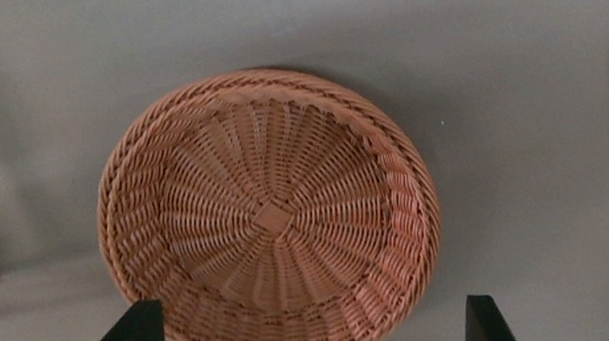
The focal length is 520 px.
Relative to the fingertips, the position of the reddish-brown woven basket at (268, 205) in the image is higher.
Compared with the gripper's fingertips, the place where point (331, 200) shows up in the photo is higher.
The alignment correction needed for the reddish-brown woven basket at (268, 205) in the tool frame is 6.3 cm to the left and 8.5 cm down.
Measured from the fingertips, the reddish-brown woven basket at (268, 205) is 33.3 cm away.
